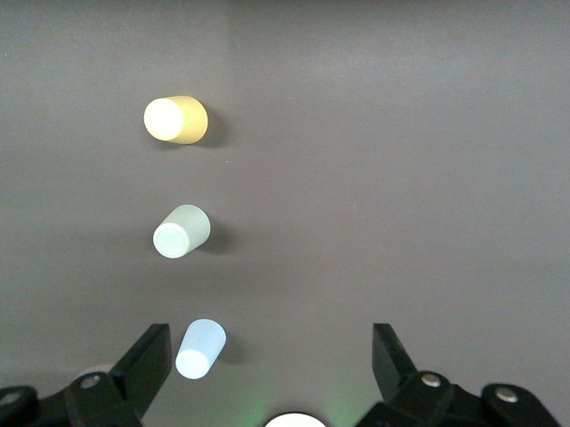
Tell me how far into the scene point (158, 370) sits, measured from the camera. -> Approximately 14.0 cm.
Which object lies further away from the lens, point (181, 308) or point (334, 163)? -> Point (181, 308), it's more distant.
What's the distance to point (313, 55) from the camera position? -> The camera is 51.7 cm from point (313, 55).
How far is point (349, 351) located from point (181, 308)? -> They're about 32.6 cm apart.
What's the depth to point (53, 213)? -> It's roughly 60.4 cm from the lens.
Could you estimate how far point (349, 351) is from the camera? -> Point (349, 351) sits about 64.8 cm away.
Give me the depth of point (395, 20). -> 49.9 cm or so.
Taking depth into account, what's the distance between point (158, 370) and point (53, 213)? -> Just about 59.1 cm.
